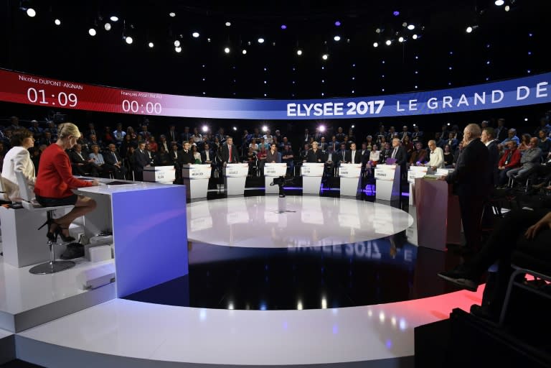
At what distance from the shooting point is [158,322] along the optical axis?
219 cm

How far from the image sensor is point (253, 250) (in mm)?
3902

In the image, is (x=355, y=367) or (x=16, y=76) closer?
(x=355, y=367)

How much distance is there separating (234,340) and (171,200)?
1.43m

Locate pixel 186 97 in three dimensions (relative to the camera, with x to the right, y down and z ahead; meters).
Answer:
(-3.09, -2.99, 11.91)

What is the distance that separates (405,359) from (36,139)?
9.82 meters

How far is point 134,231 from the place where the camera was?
2.69 metres

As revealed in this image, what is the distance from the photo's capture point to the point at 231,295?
2646mm

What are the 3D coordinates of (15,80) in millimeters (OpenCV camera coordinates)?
(-6287, -2489, 8328)

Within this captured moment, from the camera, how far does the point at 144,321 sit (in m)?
2.20

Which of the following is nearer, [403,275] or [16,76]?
[403,275]

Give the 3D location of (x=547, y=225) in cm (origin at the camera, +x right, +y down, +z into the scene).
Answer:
(125, 19, 159)

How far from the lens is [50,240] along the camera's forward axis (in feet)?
9.33

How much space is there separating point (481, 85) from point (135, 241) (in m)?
10.5

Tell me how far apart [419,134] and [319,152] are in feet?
12.7

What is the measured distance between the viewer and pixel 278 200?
8.09 metres

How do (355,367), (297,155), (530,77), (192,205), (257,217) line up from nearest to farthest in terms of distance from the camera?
(355,367) < (257,217) < (192,205) < (530,77) < (297,155)

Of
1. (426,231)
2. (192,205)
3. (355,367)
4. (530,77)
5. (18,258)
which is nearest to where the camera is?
(355,367)

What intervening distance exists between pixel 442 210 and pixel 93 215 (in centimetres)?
385

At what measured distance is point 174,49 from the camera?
40.9 ft

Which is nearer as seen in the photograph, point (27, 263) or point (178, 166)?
point (27, 263)

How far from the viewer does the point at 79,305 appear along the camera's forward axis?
236cm

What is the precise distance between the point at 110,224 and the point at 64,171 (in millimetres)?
1054
